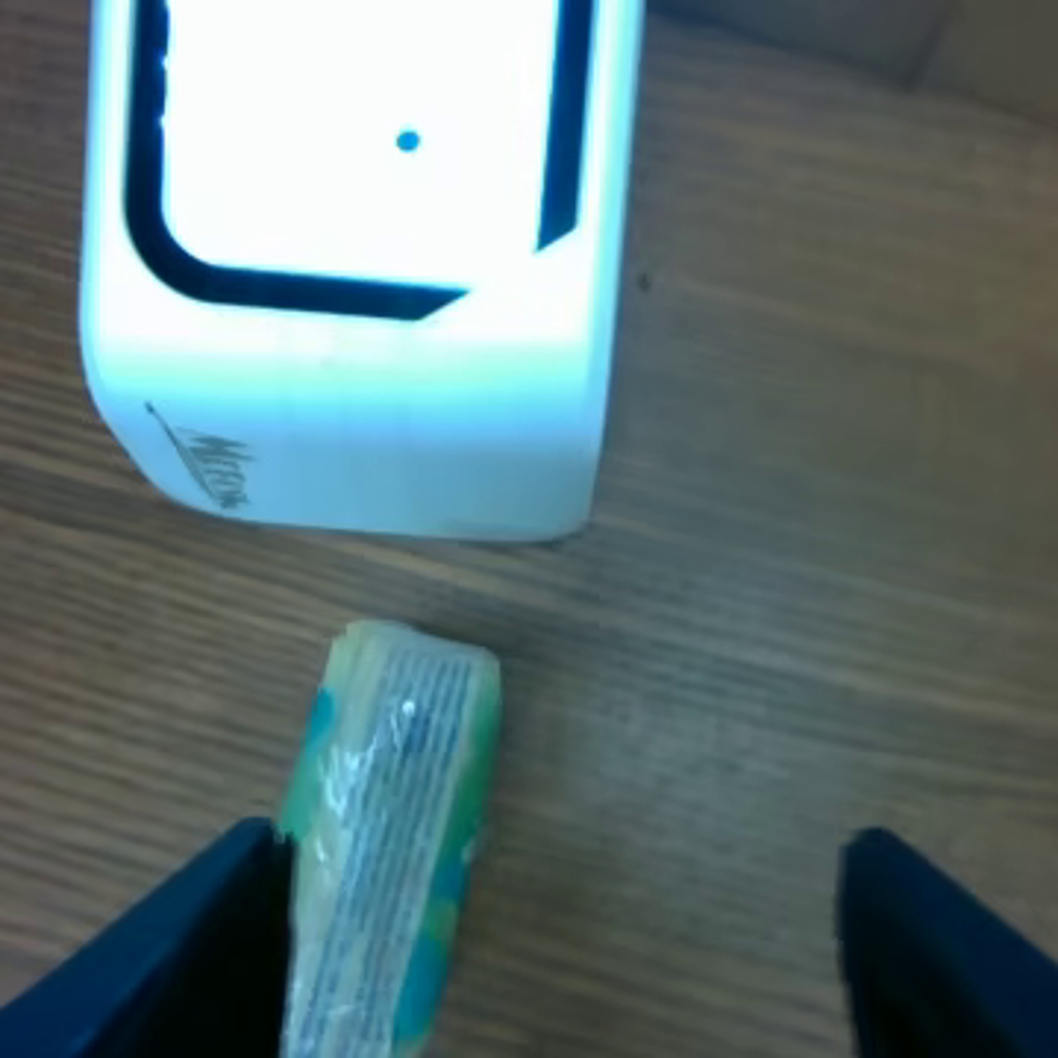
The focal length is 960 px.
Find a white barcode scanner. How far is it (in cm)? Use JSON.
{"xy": [354, 186], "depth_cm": 15.2}
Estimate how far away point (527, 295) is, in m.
0.152
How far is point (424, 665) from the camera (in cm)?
15.9
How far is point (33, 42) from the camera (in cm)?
23.5
